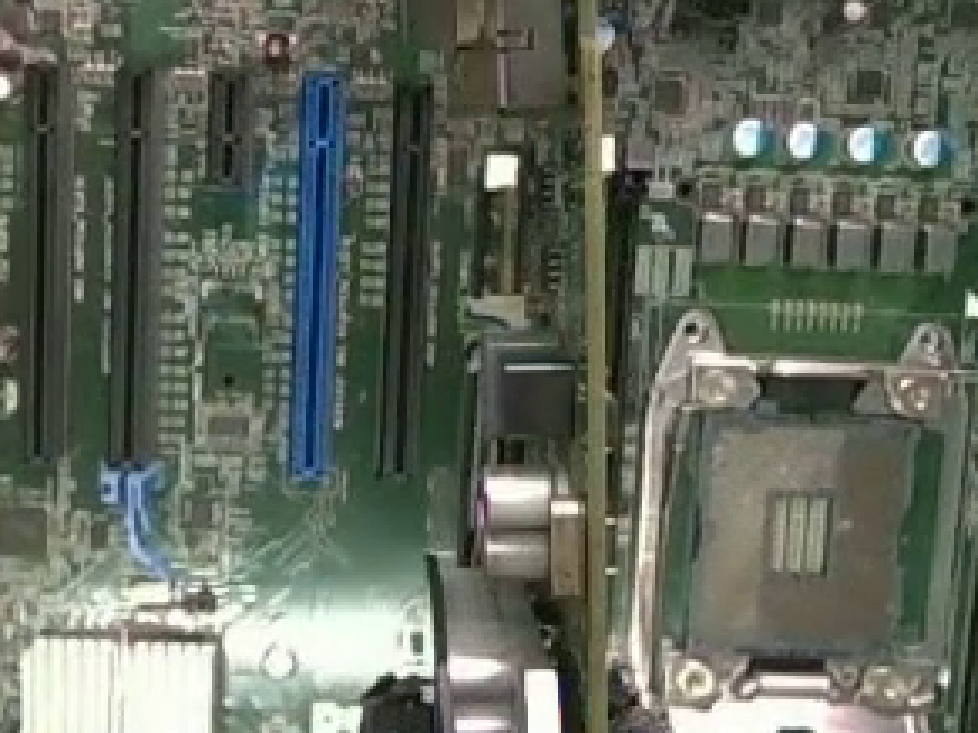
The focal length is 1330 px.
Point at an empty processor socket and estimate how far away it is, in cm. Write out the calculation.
Position in the image: (811, 522)
Endpoints: (794, 657), (810, 419)
Size in pixels = sqrt((810 - 794)**2 + (657 - 419)**2) = 239 px
True size ~ 5.7 cm
Depth = focal length * true size / size in pixels = 1330 * 5.7 / 239 = 31.7 cm
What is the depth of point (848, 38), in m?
0.300
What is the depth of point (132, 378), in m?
0.302
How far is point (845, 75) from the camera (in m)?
0.302
